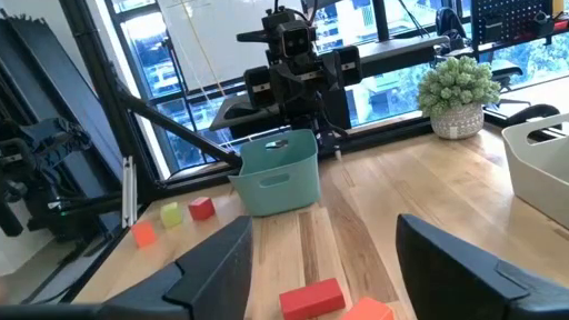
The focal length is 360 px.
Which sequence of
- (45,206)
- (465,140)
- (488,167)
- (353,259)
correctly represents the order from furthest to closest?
1. (45,206)
2. (465,140)
3. (488,167)
4. (353,259)

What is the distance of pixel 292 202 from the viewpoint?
22.02 inches

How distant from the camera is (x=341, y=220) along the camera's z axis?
0.499m

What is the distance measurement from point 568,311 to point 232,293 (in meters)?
0.061

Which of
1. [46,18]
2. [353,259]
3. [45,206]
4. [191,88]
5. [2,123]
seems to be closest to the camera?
[353,259]

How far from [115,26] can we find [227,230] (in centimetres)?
351.3

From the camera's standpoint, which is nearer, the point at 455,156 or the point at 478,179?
the point at 478,179

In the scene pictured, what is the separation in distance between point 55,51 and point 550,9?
3.289 metres

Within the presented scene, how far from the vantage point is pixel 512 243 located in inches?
14.32

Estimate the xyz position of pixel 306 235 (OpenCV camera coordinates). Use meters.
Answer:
(0.030, 0.102, 0.487)

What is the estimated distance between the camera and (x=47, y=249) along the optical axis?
3.192 metres

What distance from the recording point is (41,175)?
0.779 m

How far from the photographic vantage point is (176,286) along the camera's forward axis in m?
0.064

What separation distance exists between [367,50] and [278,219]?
0.899 meters

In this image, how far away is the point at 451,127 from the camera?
0.656 m

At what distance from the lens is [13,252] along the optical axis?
294.3 cm

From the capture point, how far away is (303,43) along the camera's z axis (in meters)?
0.587

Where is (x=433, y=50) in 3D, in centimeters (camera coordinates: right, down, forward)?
(47.7, -34.9, 113.6)

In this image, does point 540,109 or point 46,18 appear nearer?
point 540,109

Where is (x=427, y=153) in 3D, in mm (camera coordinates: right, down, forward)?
(260, -11, 646)

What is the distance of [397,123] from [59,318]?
81.0 centimetres

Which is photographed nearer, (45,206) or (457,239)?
(457,239)

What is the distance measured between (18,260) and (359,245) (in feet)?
11.352
